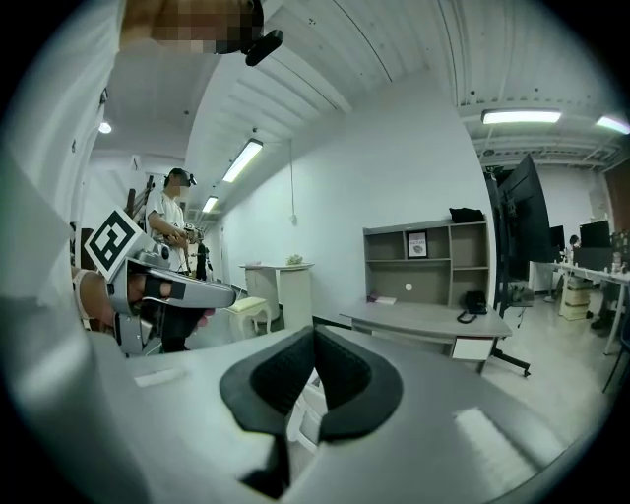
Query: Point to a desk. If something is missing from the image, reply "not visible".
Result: (433,320)
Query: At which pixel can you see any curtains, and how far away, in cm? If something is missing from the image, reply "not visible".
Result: not visible
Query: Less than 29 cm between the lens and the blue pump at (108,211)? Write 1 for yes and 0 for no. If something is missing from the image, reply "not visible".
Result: not visible
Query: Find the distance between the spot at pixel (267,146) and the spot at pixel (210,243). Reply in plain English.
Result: That's roughly 454 cm.
